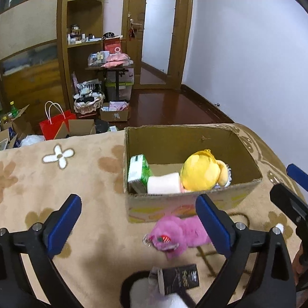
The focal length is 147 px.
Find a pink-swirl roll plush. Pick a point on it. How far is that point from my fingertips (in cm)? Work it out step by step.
Where the fingertips would meet: at (138, 193), depth ≈ 13.1 cm
Pink-swirl roll plush: at (164, 185), depth ≈ 21.2 cm
Forward = object depth - fingertip depth = 21.2 - 13.1 = 8.1 cm
Right of the fingertips ≈ 3.9 cm
Down from the fingertips ≈ 1.0 cm
Straight-line distance = sqrt(forward^2 + right^2 + down^2) = sqrt(8.1^2 + 3.9^2 + 1.0^2) = 9.0 cm
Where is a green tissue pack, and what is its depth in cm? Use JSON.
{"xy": [138, 172], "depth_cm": 23.4}
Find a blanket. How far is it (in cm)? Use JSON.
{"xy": [22, 189], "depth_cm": 26.8}
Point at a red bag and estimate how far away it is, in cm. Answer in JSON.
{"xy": [57, 122], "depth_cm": 74.1}
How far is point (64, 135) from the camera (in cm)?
76.0
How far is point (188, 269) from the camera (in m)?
0.17
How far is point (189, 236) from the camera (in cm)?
19.6
